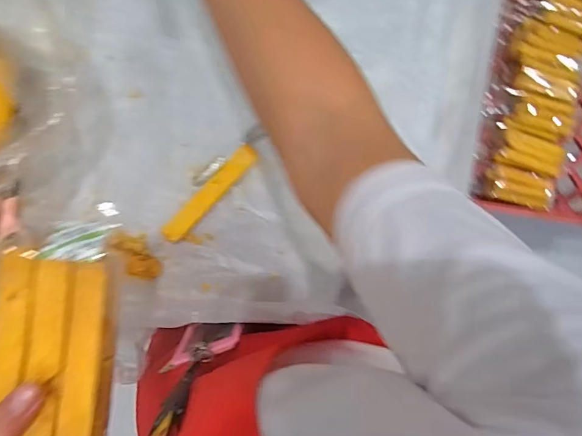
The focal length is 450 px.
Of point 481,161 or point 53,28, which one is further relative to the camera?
point 481,161

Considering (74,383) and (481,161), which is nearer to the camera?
(74,383)

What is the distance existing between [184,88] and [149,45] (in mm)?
51

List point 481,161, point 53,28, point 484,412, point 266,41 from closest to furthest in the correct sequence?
1. point 484,412
2. point 266,41
3. point 53,28
4. point 481,161

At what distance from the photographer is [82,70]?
0.458 m

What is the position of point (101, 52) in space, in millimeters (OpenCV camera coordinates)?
(-184, -162, 457)

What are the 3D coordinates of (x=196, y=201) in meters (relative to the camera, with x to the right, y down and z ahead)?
(-0.094, -0.017, 0.464)

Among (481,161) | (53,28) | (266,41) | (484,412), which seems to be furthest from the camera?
(481,161)

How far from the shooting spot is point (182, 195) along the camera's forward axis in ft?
1.581

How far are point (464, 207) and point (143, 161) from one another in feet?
1.203

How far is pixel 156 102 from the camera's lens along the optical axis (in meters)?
0.470

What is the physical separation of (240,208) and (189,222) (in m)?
0.054

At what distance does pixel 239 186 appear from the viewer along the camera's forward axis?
1.546ft

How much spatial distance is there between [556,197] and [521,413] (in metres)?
0.932

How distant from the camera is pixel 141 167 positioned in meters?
0.478

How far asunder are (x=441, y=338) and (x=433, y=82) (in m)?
0.351

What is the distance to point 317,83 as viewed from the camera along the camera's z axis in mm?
276

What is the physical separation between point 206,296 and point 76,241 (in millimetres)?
188

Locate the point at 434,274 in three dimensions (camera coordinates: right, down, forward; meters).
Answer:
(0.056, 0.022, 0.172)

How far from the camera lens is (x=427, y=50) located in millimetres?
446

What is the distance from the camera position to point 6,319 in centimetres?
29.2

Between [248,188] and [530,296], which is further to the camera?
[248,188]

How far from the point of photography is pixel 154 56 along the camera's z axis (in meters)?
0.461
